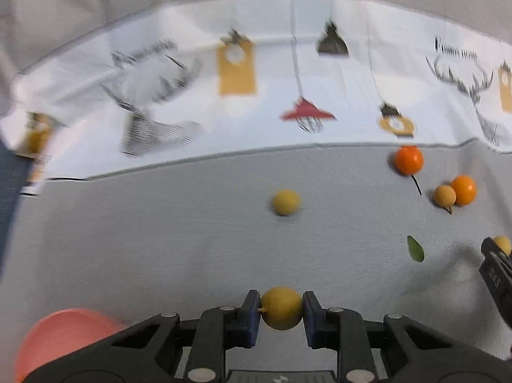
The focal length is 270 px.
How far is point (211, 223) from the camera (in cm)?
28.0
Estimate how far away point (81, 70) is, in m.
0.299
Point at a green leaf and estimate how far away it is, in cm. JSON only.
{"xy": [415, 249], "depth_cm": 26.8}
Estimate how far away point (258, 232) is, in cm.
27.5
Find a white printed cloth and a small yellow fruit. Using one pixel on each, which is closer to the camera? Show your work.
White printed cloth: pixel (275, 99), depth ≈ 38.1 cm
Small yellow fruit: pixel (282, 307), depth ≈ 12.4 cm
Comparison: 12.4 < 38.1
Answer: small yellow fruit
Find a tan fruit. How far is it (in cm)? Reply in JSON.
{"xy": [444, 195], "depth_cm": 29.2}
